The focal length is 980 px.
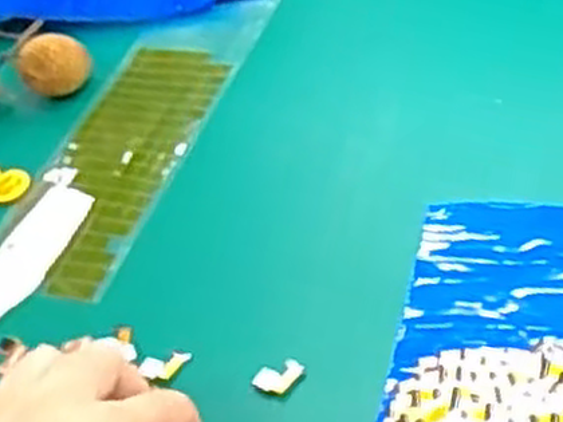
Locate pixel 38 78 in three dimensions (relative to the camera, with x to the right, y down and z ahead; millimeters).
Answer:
(-128, -73, 576)

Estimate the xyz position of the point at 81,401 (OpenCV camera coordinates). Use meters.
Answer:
(-0.065, 0.064, 0.352)

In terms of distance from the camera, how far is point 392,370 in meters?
0.41

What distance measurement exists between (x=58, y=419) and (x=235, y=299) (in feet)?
0.43

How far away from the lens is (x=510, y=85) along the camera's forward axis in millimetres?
521

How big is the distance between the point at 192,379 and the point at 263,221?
95 millimetres

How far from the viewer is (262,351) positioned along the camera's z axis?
435 millimetres

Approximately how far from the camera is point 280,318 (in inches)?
17.58

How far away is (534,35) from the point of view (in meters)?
0.55

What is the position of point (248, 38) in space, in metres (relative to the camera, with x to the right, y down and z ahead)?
(-0.017, -0.103, 0.602)

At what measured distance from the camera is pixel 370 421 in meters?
0.39

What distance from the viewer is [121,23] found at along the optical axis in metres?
0.63

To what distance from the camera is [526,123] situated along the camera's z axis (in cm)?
49.6

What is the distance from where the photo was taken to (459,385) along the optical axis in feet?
1.29

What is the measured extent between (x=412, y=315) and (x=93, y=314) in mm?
146

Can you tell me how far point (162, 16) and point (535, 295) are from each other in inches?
12.46

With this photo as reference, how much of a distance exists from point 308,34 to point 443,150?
0.14 meters
